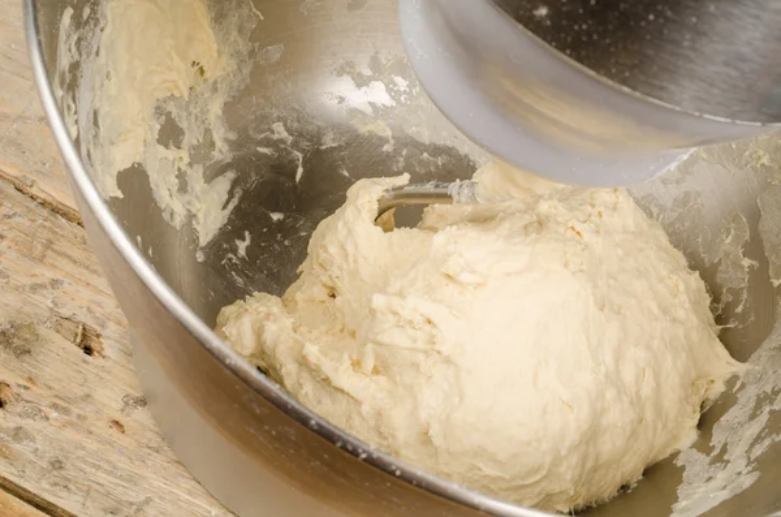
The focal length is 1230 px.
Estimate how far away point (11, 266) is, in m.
0.412
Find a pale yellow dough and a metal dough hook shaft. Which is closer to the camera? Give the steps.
Pale yellow dough: at (497, 340), depth ≈ 39.8 cm
Metal dough hook shaft: at (428, 194), depth ≈ 44.1 cm
Comparison: 39.8 < 44.1
Answer: pale yellow dough
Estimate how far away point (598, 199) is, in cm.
43.8
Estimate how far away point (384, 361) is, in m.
0.397
